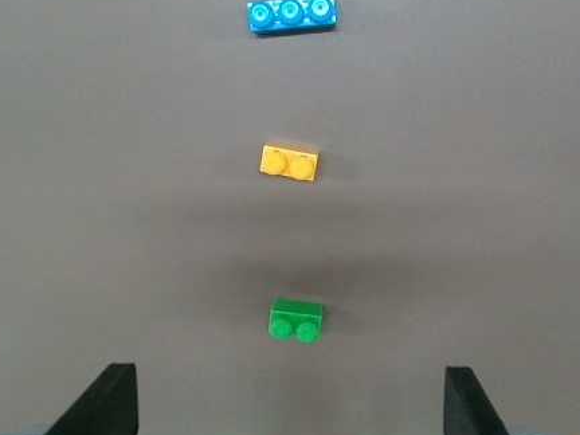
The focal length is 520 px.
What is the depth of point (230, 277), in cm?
66.2
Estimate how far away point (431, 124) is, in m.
0.619
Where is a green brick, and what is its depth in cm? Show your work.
Pixel: (297, 317)
Edge pixels: (268, 316), (322, 324)
Apparent size = sqrt((322 - 268)^2 + (324 - 316)^2) = 55 px
Physical size: about 6.5 cm
Depth = focal length * physical size / apparent size = 520 * 6.5 / 55 = 61.5 cm
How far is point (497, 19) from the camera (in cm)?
59.2
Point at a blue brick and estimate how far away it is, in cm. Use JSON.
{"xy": [293, 12], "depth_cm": 55.2}
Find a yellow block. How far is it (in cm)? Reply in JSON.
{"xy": [292, 161], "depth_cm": 59.2}
